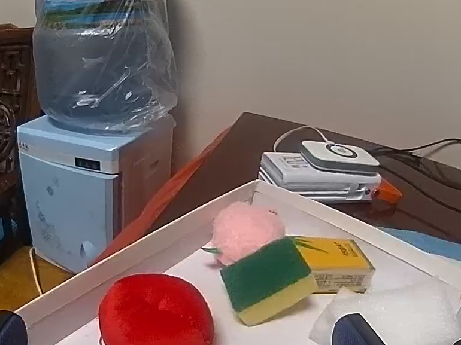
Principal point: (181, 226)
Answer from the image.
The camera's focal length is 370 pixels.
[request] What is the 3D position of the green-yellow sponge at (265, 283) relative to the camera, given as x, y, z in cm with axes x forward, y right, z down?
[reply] (24.2, 5.8, 4.5)
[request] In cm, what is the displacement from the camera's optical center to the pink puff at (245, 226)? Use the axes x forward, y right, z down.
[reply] (28.9, 5.2, 0.8)
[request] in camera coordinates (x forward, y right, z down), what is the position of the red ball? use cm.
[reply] (19.5, -1.3, 5.7)
